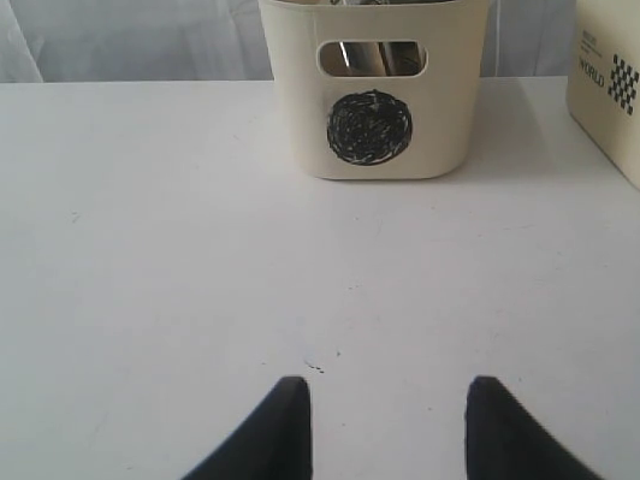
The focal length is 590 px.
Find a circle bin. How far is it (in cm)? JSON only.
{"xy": [356, 128], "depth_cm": 45.8}
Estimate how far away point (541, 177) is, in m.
0.501
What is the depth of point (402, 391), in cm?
31.7
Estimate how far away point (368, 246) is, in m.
0.427
